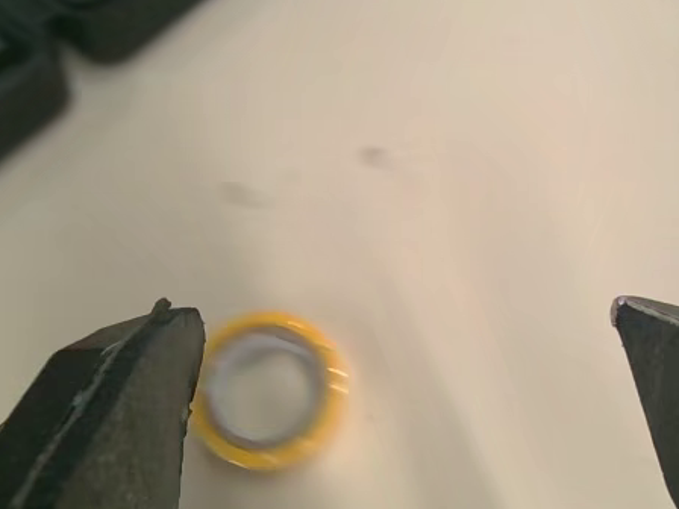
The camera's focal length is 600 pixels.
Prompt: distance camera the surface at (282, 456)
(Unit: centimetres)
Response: 15.8 centimetres.

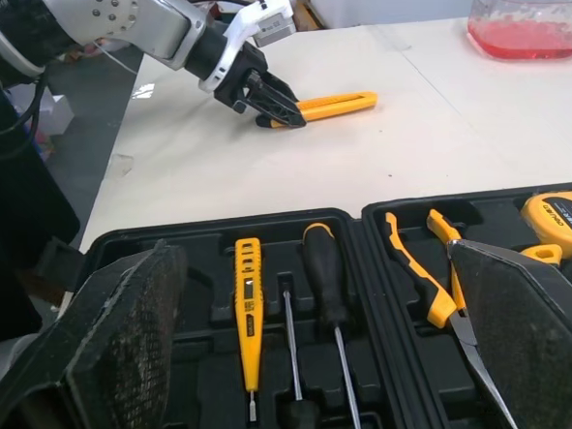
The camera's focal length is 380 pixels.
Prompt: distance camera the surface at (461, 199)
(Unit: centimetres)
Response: 27.9 centimetres.

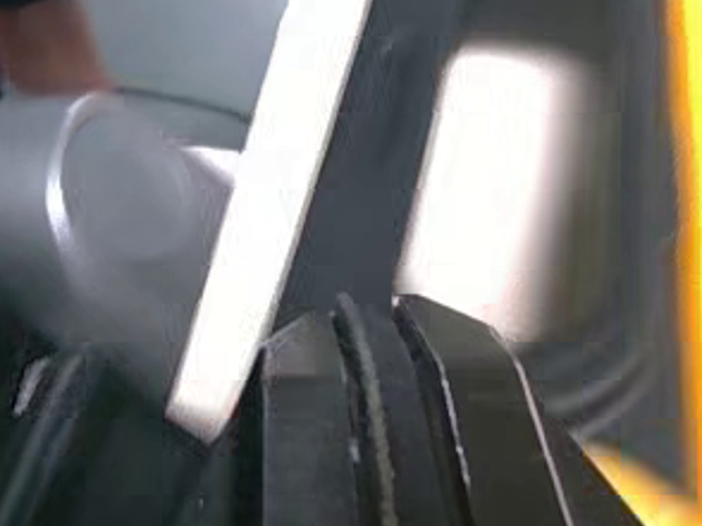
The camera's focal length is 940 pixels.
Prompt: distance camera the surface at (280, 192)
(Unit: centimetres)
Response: 15.7 centimetres.

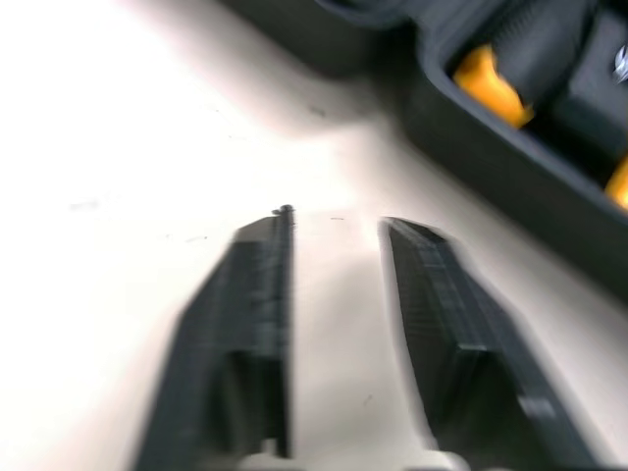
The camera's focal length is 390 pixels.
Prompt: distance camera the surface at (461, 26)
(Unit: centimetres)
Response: 10.7 centimetres.

